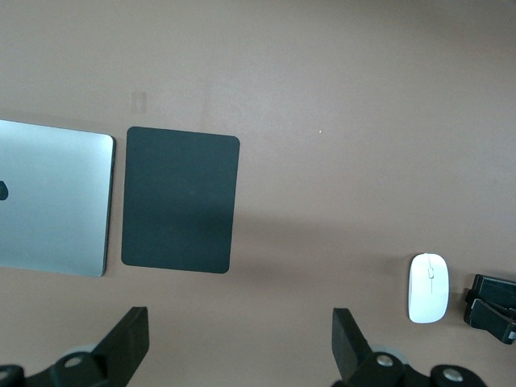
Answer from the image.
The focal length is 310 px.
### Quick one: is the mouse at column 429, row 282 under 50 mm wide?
No.

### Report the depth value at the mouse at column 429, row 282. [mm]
469 mm.

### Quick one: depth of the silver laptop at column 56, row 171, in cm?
43.9 cm.

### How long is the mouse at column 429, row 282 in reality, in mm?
110 mm.

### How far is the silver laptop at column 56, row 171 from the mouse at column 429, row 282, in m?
0.569 m.

